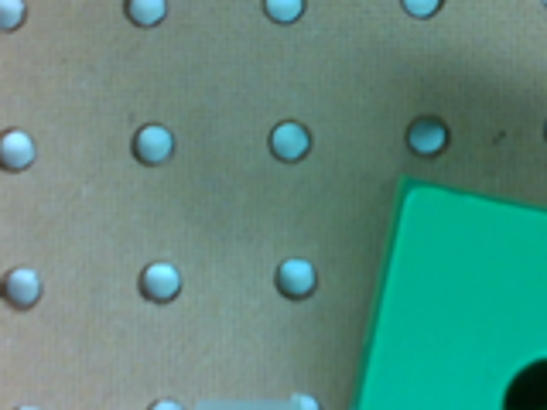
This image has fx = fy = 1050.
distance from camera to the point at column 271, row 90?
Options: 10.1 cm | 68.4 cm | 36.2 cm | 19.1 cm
19.1 cm

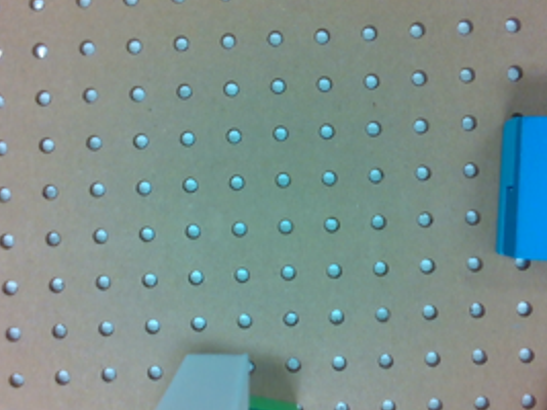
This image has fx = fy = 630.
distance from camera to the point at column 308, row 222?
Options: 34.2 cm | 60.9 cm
34.2 cm

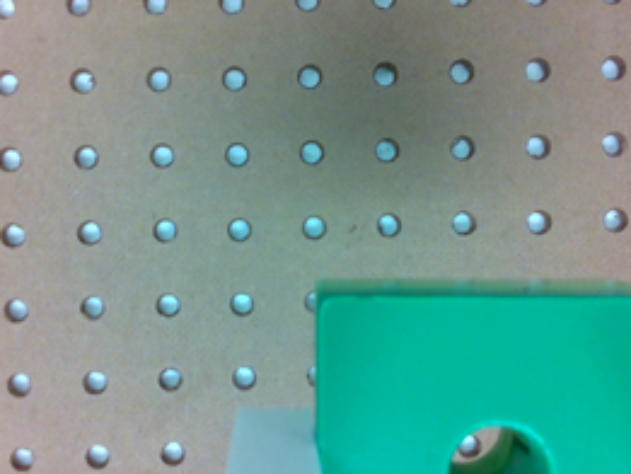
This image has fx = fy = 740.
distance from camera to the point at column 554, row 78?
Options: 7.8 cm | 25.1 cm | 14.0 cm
25.1 cm

